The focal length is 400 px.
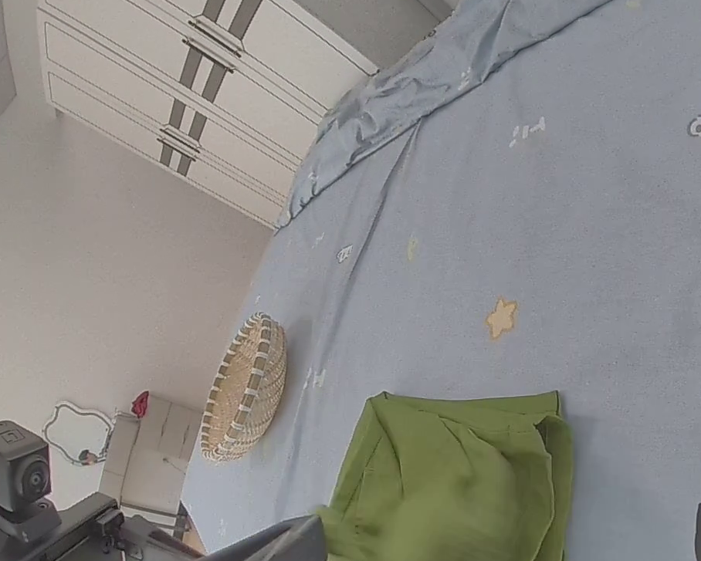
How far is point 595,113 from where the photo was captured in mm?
332

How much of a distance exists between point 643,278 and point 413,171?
0.482 metres

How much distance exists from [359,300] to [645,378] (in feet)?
1.422

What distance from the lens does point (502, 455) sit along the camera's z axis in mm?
223

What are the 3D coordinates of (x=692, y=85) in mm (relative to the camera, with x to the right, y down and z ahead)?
(270, -181, 240)

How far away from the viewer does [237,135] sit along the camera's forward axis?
2016 millimetres

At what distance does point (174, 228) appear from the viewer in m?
2.650

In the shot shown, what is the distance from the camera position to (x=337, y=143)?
1053 millimetres

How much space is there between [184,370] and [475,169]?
2.876 m

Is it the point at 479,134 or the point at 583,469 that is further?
the point at 479,134

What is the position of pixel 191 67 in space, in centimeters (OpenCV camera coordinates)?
(-72.9, -89.6, 168.8)

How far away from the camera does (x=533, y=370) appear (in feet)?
0.859

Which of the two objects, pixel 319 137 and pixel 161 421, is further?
pixel 161 421

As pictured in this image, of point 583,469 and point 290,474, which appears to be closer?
point 583,469

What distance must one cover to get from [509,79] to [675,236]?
428 millimetres

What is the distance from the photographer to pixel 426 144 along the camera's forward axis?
0.673 metres

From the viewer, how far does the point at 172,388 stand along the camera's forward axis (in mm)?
2968

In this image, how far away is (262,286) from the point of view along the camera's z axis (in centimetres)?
129.0

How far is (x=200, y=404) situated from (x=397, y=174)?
2.926 metres

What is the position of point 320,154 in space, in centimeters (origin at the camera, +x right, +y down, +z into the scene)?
(-9.2, -34.4, 113.5)

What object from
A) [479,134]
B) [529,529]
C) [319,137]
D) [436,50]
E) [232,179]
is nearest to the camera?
[529,529]

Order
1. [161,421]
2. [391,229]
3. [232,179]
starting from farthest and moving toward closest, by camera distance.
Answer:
1. [161,421]
2. [232,179]
3. [391,229]

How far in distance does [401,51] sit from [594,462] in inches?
61.80
